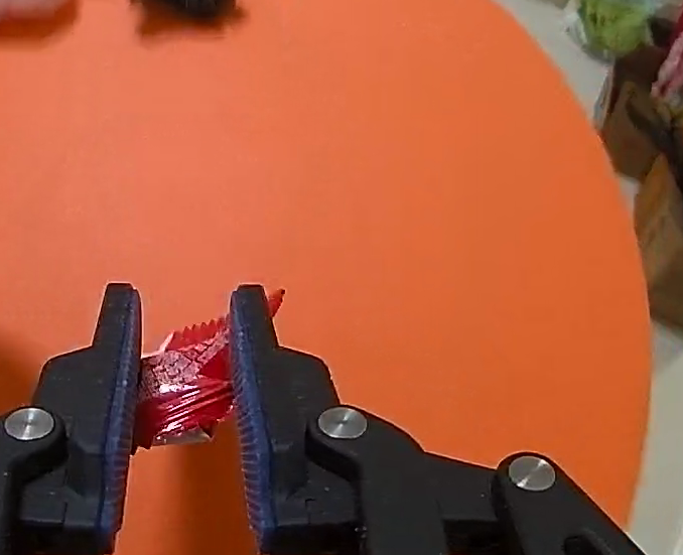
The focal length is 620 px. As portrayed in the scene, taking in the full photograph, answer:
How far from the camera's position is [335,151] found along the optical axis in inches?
8.80

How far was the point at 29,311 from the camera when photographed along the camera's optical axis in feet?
0.589

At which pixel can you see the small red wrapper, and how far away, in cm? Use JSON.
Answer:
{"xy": [185, 388], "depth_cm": 11.5}

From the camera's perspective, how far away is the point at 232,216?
0.673 ft

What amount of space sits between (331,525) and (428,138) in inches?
7.03

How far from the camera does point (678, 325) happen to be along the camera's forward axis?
994 mm

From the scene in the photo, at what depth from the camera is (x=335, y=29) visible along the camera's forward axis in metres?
0.258

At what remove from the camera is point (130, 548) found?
0.493 ft

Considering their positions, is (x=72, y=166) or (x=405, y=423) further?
(x=72, y=166)

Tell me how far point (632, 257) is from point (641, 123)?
33.46 inches

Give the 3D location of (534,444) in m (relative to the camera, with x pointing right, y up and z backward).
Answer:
(0.059, -0.051, -0.177)

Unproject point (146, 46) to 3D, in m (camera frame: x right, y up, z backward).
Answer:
(-0.082, 0.099, -0.244)

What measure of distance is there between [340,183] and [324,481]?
0.482ft

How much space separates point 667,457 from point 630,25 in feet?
3.016

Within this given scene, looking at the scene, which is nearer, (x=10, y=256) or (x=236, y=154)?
(x=10, y=256)

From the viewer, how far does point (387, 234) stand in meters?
0.208

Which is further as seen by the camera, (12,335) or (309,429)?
(12,335)

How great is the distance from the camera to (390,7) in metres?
0.269
